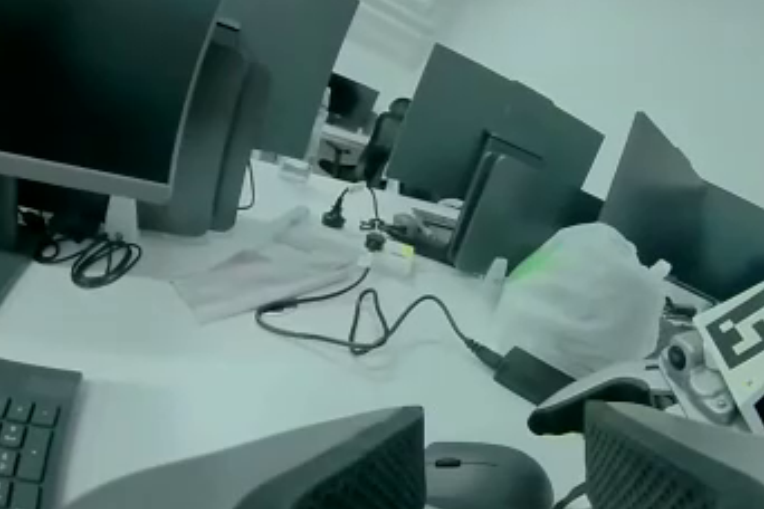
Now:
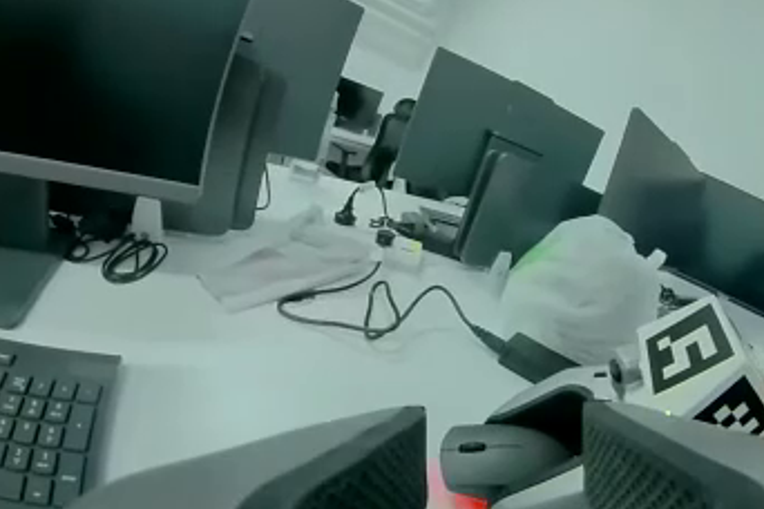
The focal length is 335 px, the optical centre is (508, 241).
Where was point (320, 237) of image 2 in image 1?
[306, 240]
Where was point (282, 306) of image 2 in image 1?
[261, 317]
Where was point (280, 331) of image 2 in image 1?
[257, 345]
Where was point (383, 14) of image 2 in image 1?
[380, 12]
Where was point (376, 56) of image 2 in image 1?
[372, 54]
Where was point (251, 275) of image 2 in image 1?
[229, 281]
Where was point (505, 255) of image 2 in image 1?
[501, 262]
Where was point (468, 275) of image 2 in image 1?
[462, 283]
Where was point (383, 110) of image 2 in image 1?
[378, 109]
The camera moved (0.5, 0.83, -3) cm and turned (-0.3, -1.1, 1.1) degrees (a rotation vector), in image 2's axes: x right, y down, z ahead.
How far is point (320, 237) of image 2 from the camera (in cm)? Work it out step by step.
Same point in image 1: (306, 240)
Lens distortion: too large to triangulate
Depth by eye ≈ 51.4 cm
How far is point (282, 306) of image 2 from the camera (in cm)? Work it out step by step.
Same point in image 1: (261, 317)
Lens distortion: too large to triangulate
Depth by eye ≈ 34.6 cm
